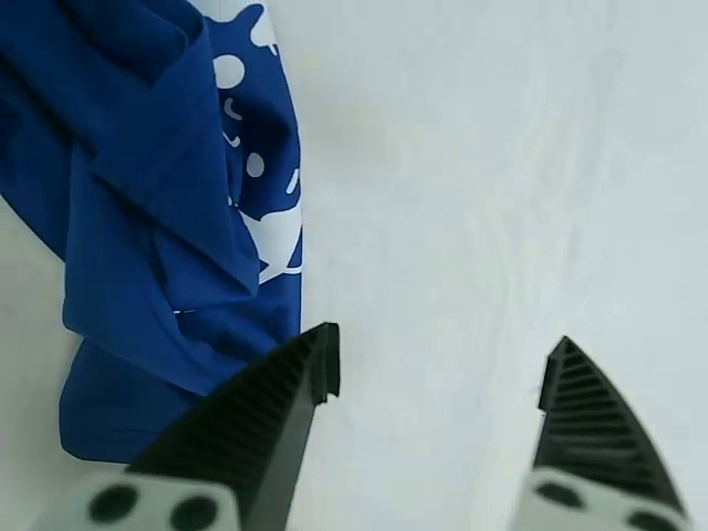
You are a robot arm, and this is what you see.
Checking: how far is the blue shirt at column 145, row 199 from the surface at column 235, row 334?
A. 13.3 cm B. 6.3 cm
B

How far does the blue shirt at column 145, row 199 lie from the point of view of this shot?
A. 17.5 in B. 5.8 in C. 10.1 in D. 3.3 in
B

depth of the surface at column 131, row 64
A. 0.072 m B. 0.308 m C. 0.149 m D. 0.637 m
C

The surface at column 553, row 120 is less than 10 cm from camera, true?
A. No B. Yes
A

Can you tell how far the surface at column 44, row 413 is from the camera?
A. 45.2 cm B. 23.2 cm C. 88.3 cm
B

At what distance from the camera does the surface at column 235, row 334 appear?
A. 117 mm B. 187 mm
B

